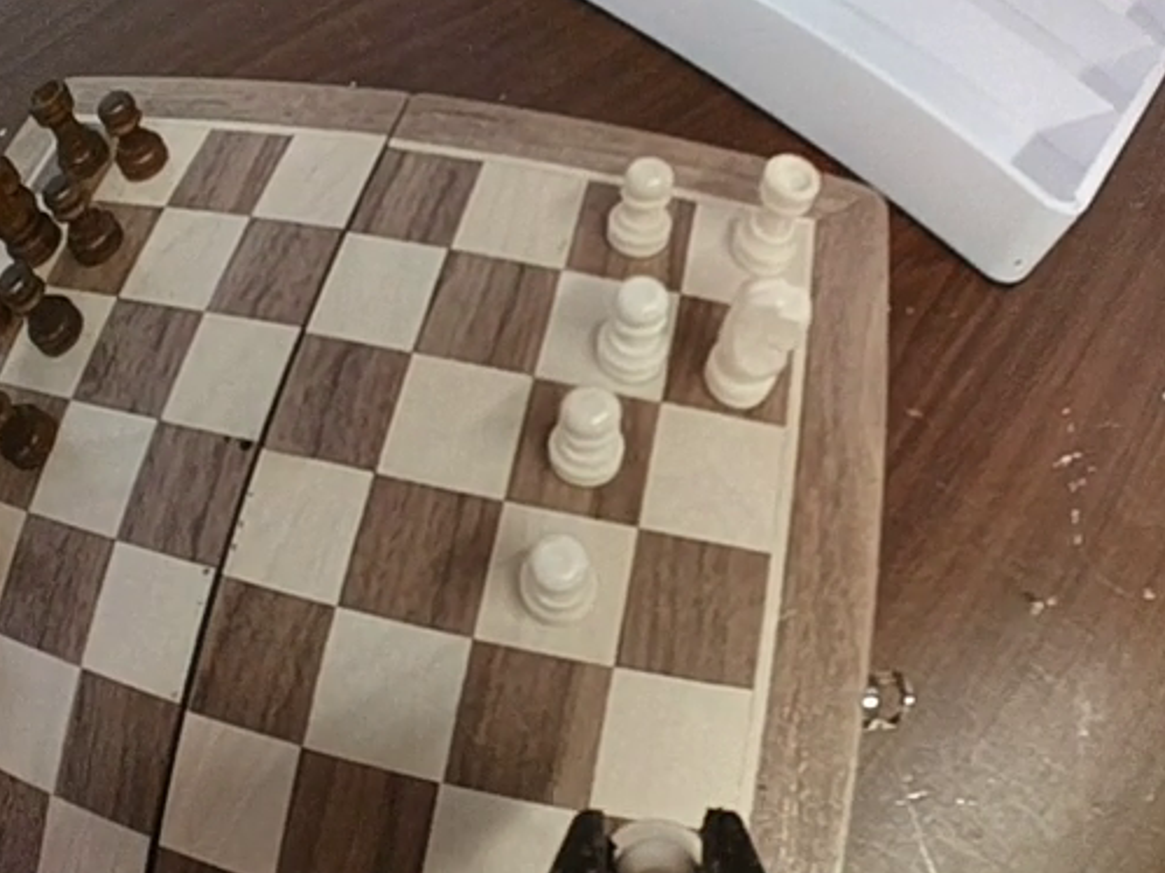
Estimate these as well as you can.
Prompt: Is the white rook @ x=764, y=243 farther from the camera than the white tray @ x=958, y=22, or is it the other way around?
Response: the white tray

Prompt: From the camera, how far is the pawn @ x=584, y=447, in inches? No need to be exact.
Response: 6 inches

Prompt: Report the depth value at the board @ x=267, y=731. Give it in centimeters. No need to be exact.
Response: 14 centimeters

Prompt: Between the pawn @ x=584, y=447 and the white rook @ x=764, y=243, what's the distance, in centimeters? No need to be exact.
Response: 7 centimeters

